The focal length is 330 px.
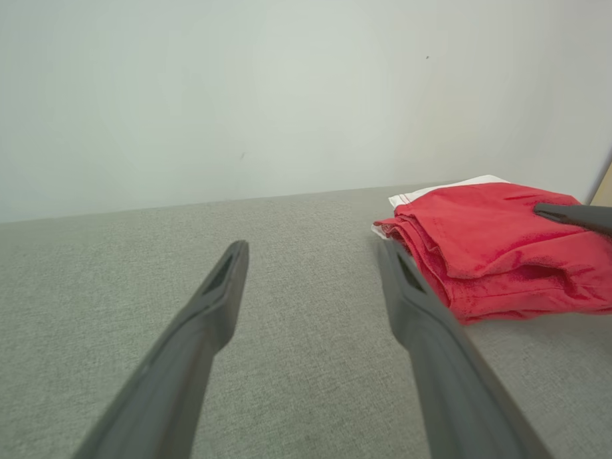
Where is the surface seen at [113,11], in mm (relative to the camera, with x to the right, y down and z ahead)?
(-256, -289, 408)

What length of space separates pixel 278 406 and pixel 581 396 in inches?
7.24

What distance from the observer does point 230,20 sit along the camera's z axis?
46.3 cm

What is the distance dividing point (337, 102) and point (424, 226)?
411 millimetres

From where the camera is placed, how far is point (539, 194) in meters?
0.281

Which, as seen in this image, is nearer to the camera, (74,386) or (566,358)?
(74,386)

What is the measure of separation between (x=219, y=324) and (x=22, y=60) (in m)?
0.530

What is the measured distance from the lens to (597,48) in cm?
73.5

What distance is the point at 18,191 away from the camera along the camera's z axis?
464mm

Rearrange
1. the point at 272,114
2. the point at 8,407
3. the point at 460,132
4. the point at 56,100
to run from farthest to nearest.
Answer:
1. the point at 460,132
2. the point at 272,114
3. the point at 56,100
4. the point at 8,407

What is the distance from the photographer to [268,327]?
20.8 centimetres

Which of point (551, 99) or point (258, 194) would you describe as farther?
point (551, 99)

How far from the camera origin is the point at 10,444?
136mm

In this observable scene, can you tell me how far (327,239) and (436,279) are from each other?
0.382 feet

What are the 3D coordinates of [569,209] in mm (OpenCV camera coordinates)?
(208, -16, 250)

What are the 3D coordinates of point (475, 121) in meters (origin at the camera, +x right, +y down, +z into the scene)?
(0.384, -0.247, 0.719)

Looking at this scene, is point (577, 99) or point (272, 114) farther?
point (577, 99)

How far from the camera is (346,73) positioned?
563mm

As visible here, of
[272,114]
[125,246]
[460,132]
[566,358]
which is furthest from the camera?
[460,132]

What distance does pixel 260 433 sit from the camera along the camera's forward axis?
0.154 m

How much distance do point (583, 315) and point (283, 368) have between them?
0.804ft

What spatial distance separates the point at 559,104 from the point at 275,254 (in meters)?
0.892

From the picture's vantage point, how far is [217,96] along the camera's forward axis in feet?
1.657
